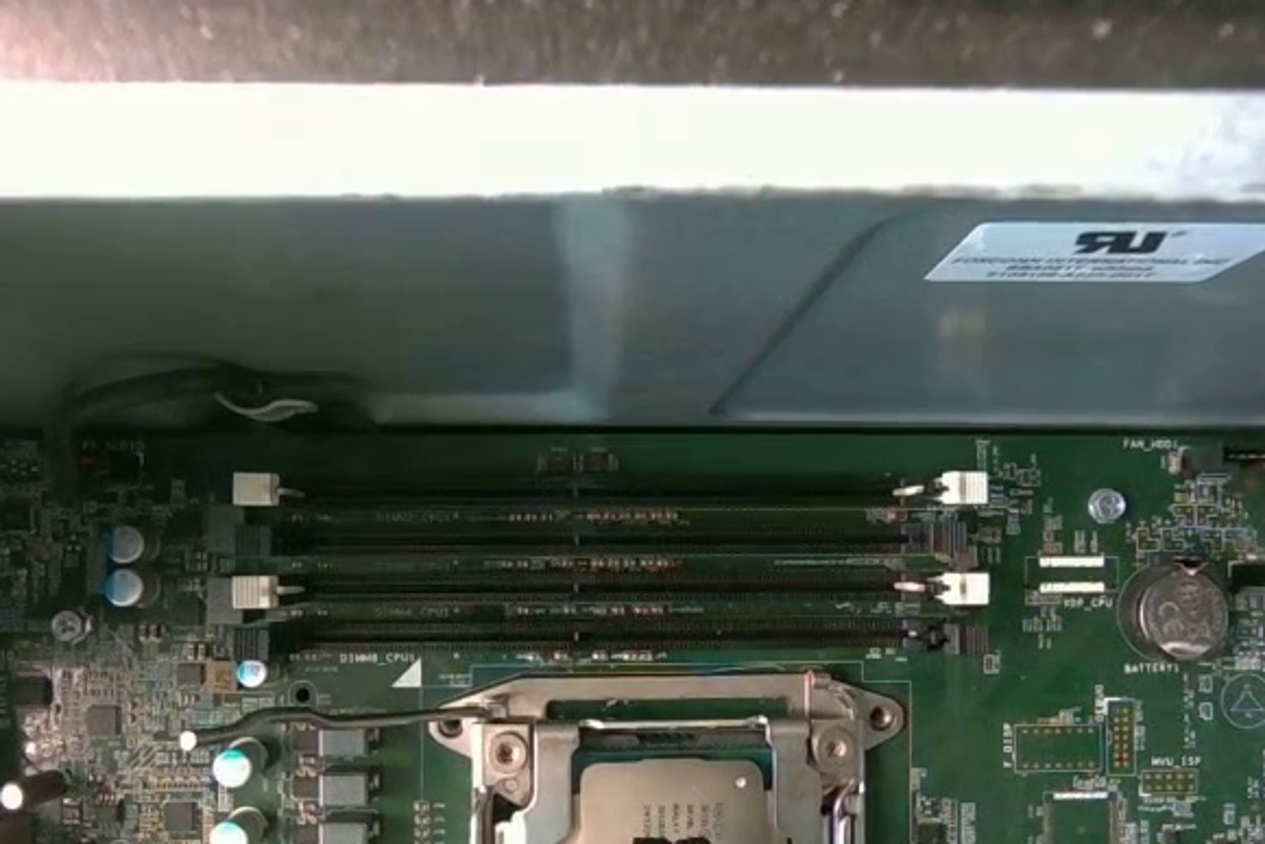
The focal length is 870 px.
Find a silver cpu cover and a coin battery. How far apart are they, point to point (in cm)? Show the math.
Silver cpu cover: at (531, 818), depth ≈ 17.9 cm
Coin battery: at (1174, 611), depth ≈ 18.7 cm
Gap across the image ≈ 14.6 cm
Depth gap = 18.7 - 17.9 = 0.8 cm
Total distance = sqrt(gap across the image^2 + depth gap^2) = sqrt(14.6^2 + 0.8^2) = 14.6 cm
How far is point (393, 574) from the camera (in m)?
0.18
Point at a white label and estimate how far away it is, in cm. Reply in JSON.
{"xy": [1117, 254], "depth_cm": 8.4}
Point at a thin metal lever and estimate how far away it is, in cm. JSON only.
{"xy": [336, 718], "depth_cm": 18.1}
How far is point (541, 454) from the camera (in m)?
0.19
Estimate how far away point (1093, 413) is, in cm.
17.9
